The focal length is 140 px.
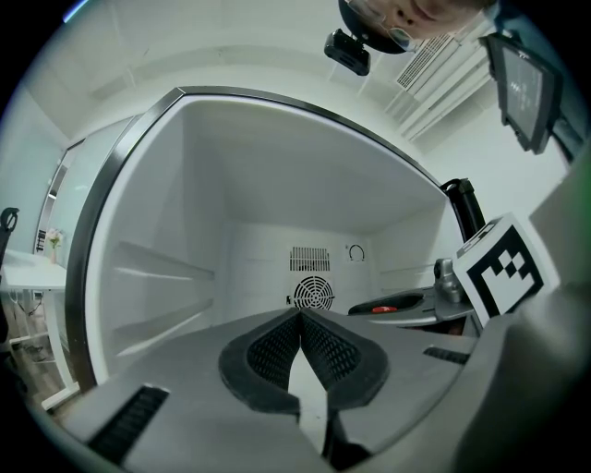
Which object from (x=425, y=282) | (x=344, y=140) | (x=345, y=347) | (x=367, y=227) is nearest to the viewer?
(x=345, y=347)

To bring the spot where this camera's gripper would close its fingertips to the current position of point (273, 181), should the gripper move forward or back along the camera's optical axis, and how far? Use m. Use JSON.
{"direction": "forward", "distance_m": 0.041}

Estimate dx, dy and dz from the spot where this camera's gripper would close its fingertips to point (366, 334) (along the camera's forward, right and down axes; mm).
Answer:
(-42, 32, 5)

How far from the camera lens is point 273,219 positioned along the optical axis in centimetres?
24.1

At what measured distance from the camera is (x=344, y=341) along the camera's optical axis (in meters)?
0.065

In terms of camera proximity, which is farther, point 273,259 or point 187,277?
point 273,259

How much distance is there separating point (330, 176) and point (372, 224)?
0.557 feet

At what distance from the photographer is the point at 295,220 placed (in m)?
0.247

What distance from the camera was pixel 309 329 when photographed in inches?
3.45

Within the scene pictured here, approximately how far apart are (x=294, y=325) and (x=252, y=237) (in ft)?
0.611

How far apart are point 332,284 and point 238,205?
22.8cm

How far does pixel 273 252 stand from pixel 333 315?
180 mm

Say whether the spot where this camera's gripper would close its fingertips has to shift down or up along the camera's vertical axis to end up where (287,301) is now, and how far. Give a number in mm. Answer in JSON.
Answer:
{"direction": "down", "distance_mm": 63}

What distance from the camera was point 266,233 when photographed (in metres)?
0.258

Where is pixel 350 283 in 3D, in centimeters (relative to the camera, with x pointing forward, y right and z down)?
(28.6, 11.4, 10.2)

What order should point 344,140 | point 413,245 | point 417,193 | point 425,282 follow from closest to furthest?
point 344,140, point 417,193, point 425,282, point 413,245

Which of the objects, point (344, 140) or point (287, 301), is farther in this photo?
point (287, 301)

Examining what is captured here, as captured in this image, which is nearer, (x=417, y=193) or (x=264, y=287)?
(x=417, y=193)

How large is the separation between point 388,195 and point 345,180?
75 mm

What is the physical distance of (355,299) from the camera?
0.279 meters

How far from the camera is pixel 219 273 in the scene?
206 millimetres

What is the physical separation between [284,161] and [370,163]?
0.286ft

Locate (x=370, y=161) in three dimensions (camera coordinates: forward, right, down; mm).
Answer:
(122, 73, -77)

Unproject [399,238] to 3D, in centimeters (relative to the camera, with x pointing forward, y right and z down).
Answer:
(25.8, 21.4, 0.5)

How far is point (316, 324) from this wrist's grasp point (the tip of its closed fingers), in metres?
0.028

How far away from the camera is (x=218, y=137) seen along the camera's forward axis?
90 mm

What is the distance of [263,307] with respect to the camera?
0.726ft
